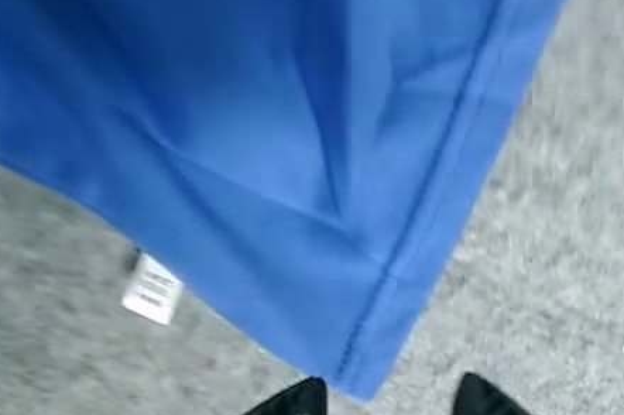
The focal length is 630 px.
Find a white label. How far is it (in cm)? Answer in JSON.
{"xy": [151, 291], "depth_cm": 20.5}
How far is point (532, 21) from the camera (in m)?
0.185
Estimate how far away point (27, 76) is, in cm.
18.1
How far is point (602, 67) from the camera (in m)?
0.192
